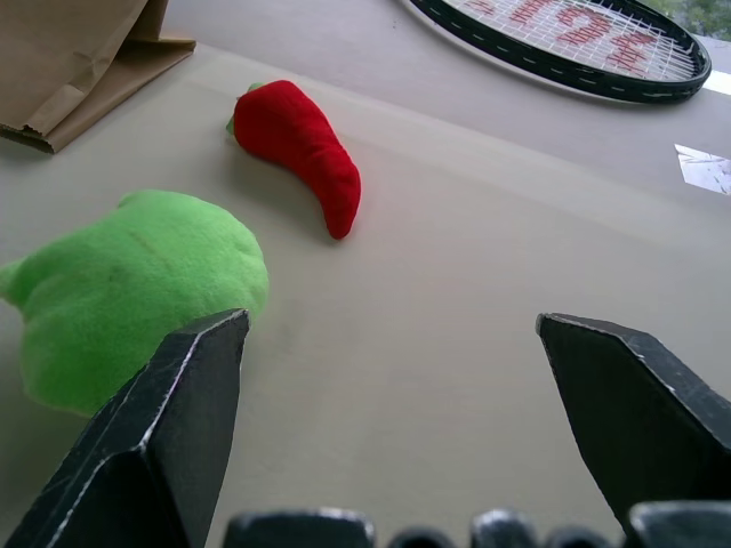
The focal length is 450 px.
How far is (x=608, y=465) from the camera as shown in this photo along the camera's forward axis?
3.05 inches

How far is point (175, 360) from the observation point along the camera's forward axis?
7.0cm

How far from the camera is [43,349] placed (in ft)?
0.409

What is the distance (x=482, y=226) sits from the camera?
244 mm

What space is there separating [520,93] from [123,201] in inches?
11.76

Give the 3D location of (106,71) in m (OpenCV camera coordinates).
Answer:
(-0.155, -0.124, 0.272)

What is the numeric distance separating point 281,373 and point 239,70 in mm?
220

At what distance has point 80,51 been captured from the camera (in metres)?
0.268

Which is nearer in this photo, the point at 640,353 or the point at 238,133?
the point at 640,353

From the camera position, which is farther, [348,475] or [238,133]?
[238,133]

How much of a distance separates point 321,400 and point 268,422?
2.1 centimetres

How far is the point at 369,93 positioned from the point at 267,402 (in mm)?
231

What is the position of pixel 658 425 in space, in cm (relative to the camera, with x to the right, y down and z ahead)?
(4.4, 2.2, 6.6)

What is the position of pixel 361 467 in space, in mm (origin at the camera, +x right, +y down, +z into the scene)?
(1, 66, 153)

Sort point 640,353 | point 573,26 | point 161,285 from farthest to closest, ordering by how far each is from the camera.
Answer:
point 573,26, point 161,285, point 640,353

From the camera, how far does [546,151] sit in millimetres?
303

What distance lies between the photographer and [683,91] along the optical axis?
1.270 feet

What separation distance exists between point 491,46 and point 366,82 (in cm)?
13.8

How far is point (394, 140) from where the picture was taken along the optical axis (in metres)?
0.278

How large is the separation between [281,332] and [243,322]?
0.078m

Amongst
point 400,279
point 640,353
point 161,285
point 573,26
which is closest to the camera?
point 640,353

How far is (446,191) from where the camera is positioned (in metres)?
0.257
